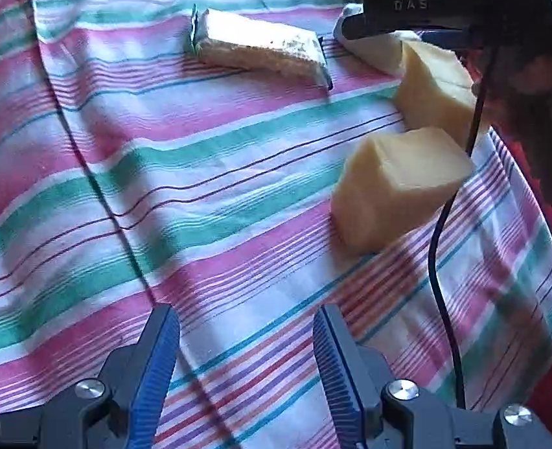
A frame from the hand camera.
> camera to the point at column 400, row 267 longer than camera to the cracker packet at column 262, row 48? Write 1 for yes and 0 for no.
0
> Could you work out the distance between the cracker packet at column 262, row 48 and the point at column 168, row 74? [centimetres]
around 6.7 cm
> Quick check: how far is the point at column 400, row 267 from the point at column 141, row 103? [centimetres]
around 16.9 cm
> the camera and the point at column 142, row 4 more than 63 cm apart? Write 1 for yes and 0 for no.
0
